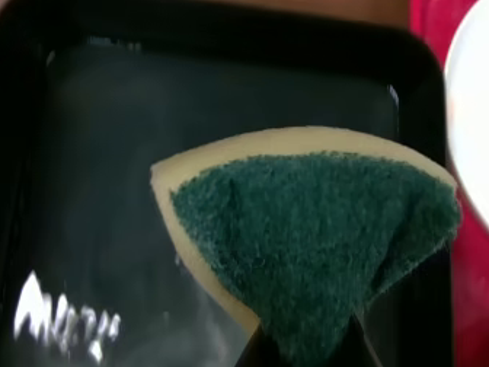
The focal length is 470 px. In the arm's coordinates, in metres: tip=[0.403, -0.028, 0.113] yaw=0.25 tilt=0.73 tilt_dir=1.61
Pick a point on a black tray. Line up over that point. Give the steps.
Black tray: at (37, 197)
Where the gripper would land: (308, 334)
Error right in the picture ~ -0.098 m
Error up in the picture ~ 0.047 m
Picture right, in the arm's axes = (cos(yaw), sin(yaw)) = (cos(0.25), sin(0.25)) = (0.969, 0.247)
Picture up, in the arm's axes = (-sin(yaw), cos(yaw)) = (-0.247, 0.969)
Move = error right * picture right + error up * picture up = -0.098 * (0.969, 0.247) + 0.047 * (-0.247, 0.969) = (-0.107, 0.021) m
Target = tip + move = (0.403, -0.028) + (-0.107, 0.021) = (0.296, -0.007) m
Distance to move = sqrt((-0.107)**2 + 0.021**2) = 0.109 m
Lined up to begin with (within 0.02 m)? 0.109 >= 0.02, so no
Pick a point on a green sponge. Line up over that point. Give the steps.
Green sponge: at (312, 225)
Where the gripper would land: (308, 334)
Error right in the picture ~ -0.005 m
Error up in the picture ~ 0.019 m
Picture right, in the arm's axes = (cos(yaw), sin(yaw)) = (cos(0.25), sin(0.25)) = (0.969, 0.247)
Picture up, in the arm's axes = (-sin(yaw), cos(yaw)) = (-0.247, 0.969)
Move = error right * picture right + error up * picture up = -0.005 * (0.969, 0.247) + 0.019 * (-0.247, 0.969) = (-0.010, 0.017) m
Target = tip + move = (0.403, -0.028) + (-0.010, 0.017) = (0.393, -0.011) m
Distance to move = sqrt((-0.010)**2 + 0.017**2) = 0.01972 m
Lined up to begin with (within 0.02 m)? 0.01972 < 0.02, so yes
